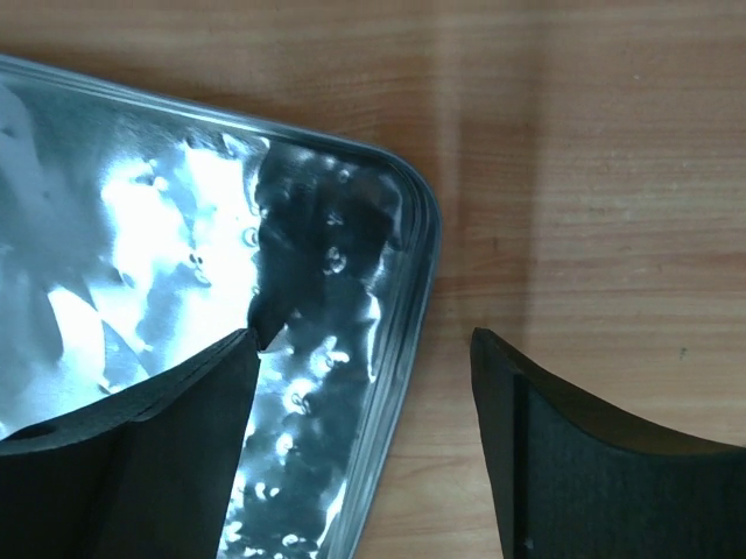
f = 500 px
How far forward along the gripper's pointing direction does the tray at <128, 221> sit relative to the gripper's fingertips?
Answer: I'd say 1.9 cm.
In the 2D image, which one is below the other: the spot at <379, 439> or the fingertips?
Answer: In the 2D image, the spot at <379, 439> is below the fingertips.
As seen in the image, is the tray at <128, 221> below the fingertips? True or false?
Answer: False.
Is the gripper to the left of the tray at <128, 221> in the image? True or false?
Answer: false
